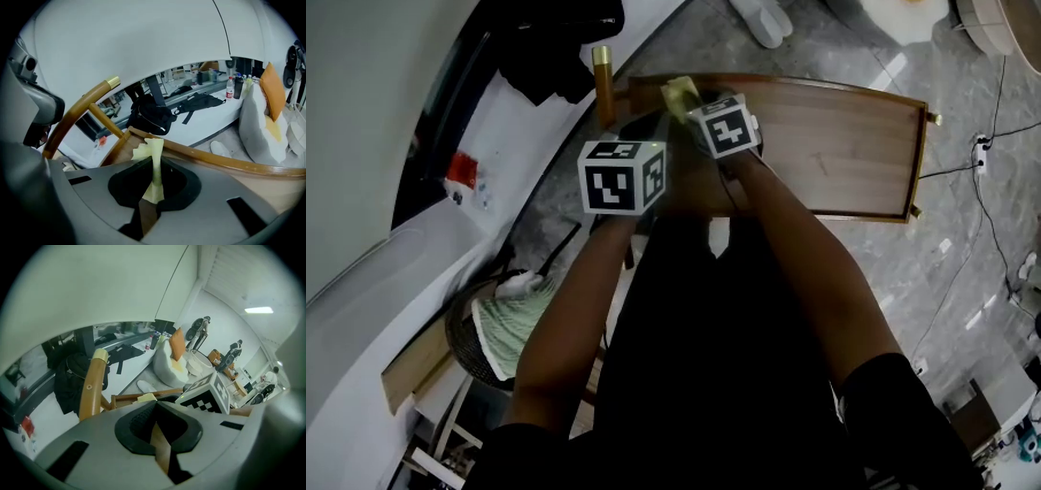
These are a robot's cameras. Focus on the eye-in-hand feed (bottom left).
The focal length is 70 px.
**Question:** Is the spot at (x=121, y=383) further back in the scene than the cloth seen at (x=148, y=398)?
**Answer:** yes

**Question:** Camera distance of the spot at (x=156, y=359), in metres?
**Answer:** About 1.096 metres.

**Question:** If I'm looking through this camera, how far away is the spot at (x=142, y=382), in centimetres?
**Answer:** 100.4 centimetres, roughly.

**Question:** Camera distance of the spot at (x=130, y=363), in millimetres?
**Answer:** Maybe 724 millimetres.

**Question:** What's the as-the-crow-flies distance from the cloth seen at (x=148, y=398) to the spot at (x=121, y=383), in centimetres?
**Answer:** Just about 45.2 centimetres.

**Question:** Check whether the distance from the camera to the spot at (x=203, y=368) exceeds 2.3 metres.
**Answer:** no

